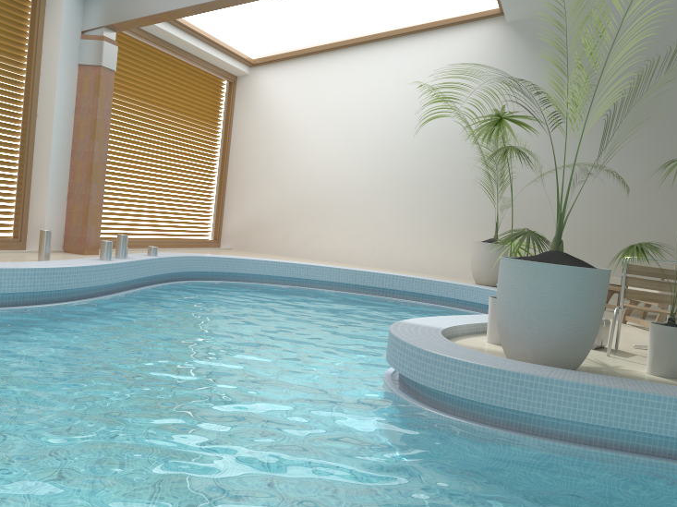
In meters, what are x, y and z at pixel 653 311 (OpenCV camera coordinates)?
(2.28, 0.42, 5.88)

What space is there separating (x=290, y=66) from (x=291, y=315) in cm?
707

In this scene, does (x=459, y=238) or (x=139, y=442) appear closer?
(x=139, y=442)

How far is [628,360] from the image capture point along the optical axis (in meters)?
5.72

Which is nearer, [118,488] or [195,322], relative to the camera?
[118,488]

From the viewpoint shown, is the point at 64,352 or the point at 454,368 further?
the point at 64,352

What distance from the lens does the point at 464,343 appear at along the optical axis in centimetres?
569

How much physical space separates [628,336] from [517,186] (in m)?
6.09

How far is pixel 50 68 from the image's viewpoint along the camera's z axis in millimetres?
9289

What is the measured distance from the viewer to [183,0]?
30.3 ft

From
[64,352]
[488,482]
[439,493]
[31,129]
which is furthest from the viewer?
[31,129]

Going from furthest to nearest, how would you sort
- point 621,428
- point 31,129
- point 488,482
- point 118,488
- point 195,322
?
1. point 31,129
2. point 195,322
3. point 621,428
4. point 488,482
5. point 118,488

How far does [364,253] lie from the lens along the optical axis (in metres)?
13.8

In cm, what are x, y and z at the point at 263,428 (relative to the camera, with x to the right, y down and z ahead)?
(-35, 83, 386)

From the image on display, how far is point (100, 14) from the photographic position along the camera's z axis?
9534 mm

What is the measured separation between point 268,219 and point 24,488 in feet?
38.1

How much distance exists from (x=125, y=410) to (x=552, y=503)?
2013mm

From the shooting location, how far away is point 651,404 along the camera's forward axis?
4045mm

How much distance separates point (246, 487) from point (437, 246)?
35.1 ft

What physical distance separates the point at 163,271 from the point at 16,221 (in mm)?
1709

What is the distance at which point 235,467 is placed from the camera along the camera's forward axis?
3.22 meters

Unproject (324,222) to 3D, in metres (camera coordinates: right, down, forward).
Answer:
(-0.24, -0.53, 14.01)

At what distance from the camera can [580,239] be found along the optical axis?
1285cm
